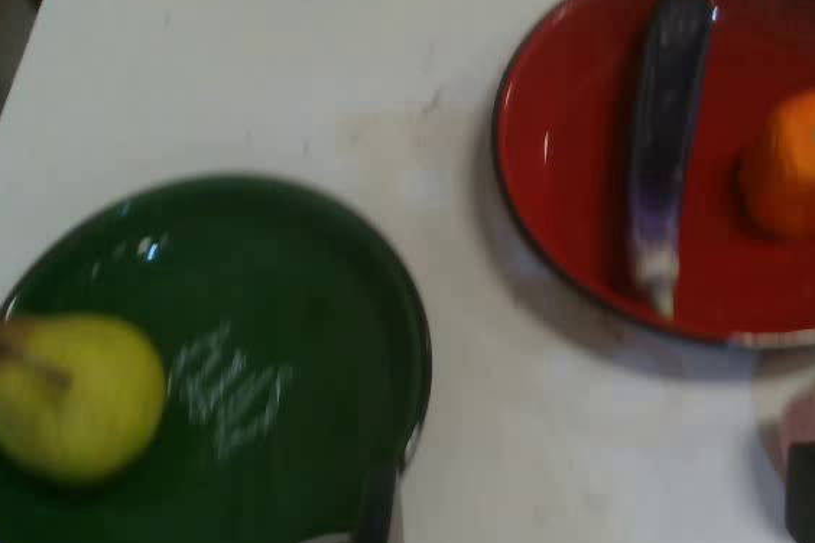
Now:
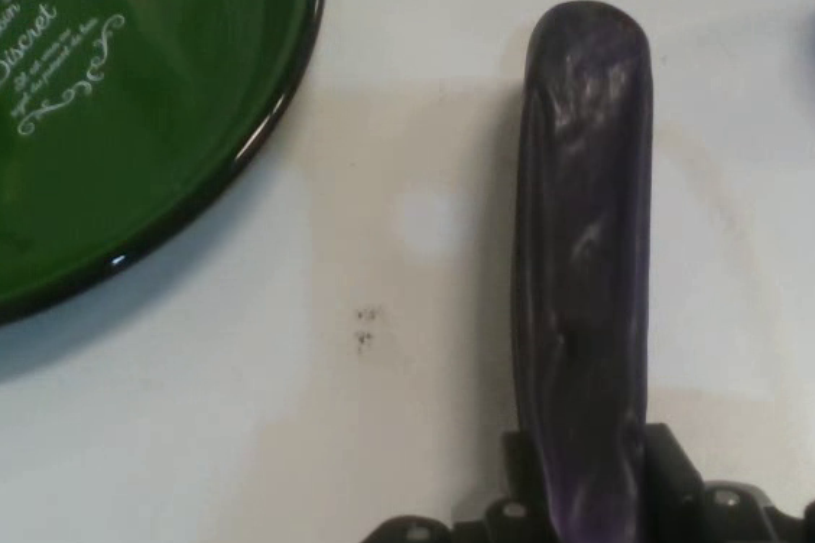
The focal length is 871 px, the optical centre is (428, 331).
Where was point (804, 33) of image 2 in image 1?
[743, 441]
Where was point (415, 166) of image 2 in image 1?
[477, 506]
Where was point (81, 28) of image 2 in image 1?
[262, 374]
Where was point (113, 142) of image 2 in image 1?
[280, 465]
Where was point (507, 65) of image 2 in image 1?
[544, 437]
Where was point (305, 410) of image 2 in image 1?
out of view
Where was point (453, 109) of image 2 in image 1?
[505, 466]
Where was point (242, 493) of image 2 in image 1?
out of view
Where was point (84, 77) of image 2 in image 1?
[263, 412]
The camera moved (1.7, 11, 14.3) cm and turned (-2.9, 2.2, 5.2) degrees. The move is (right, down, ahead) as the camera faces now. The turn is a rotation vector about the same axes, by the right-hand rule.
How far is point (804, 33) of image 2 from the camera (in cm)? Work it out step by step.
Match in image 1: (743, 441)
Lens distortion: small
Without the rotation = (743, 441) rotated by (2.9, -2.2, -5.2) degrees = (711, 368)
Parallax in y = 368 - 33 = 335 px
Pixels from centre = 368 - 331 = 37 px
Depth = (focal length * move down - pixels from centre * move ahead) / parallax = (871 * 11 - 37 * 14.3) / 335 = (9581 - 529.1) / 335 = 9051.9 / 335 = 27.0 cm
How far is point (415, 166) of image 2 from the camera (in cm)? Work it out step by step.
Match in image 1: (477, 506)
Lens distortion: small
Without the rotation = (477, 506) rotated by (2.9, -2.2, -5.2) degrees = (457, 457)
Parallax in y = 457 - 166 = 291 px
Pixels from centre = 457 - 331 = 126 px
Depth = (focal length * move down - pixels from centre * move ahead) / parallax = (871 * 11 - 126 * 14.3) / 291 = (9581 - 1801.8) / 291 = 7779.2 / 291 = 26.7 cm
